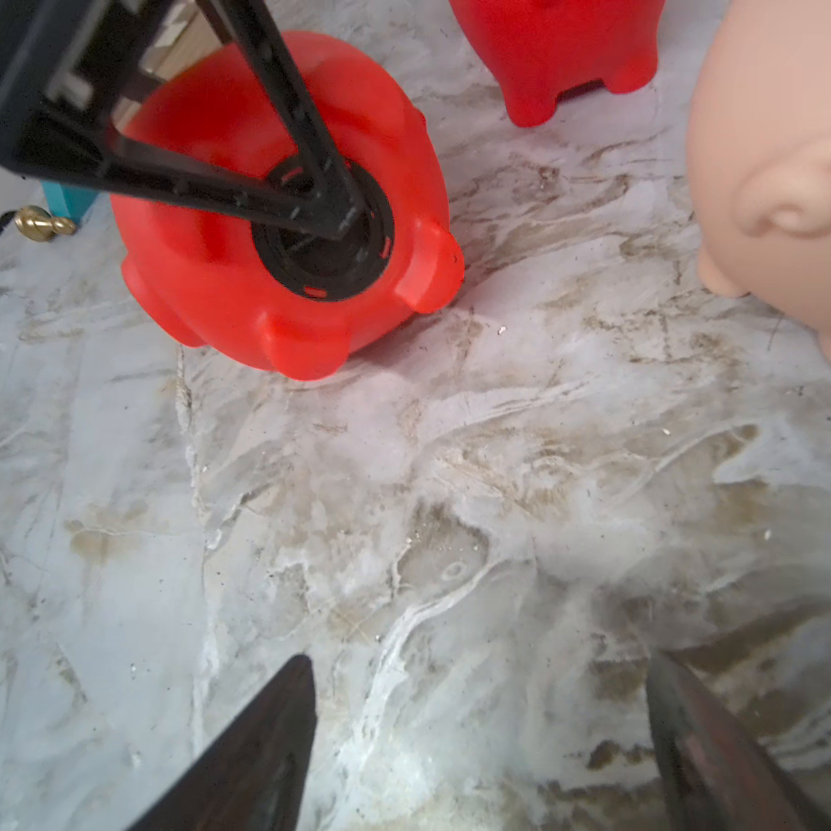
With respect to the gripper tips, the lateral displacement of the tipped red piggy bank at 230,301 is 3 in left.
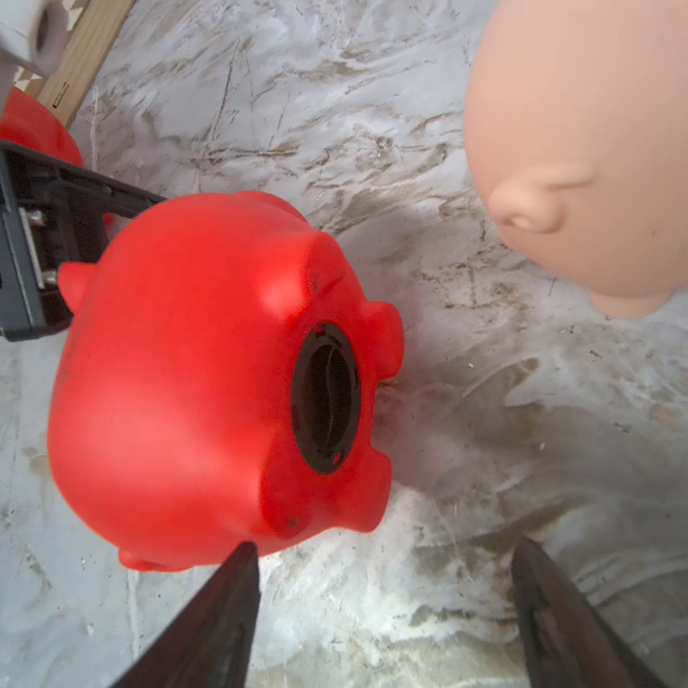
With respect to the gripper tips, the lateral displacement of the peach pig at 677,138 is 2 in right.
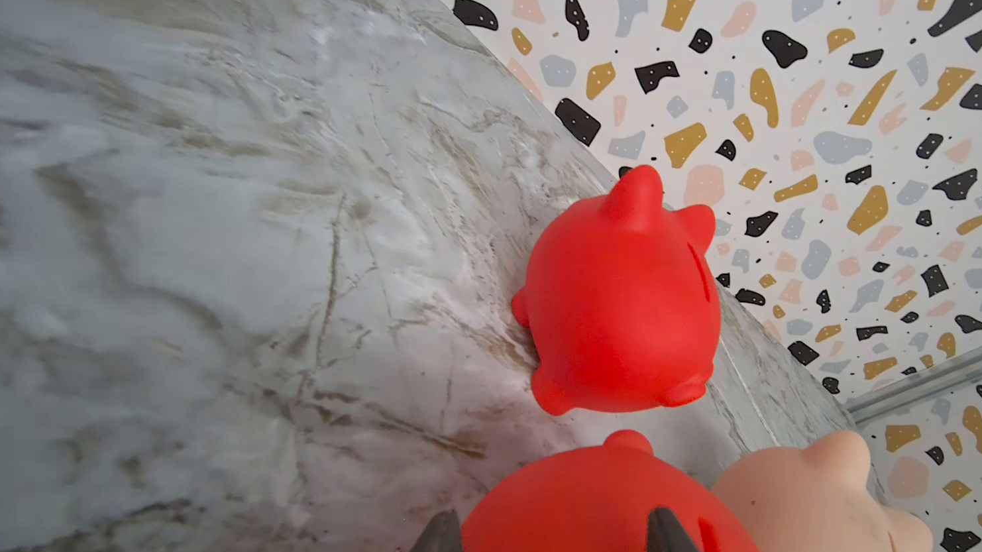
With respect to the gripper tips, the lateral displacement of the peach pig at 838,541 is 5 in right.
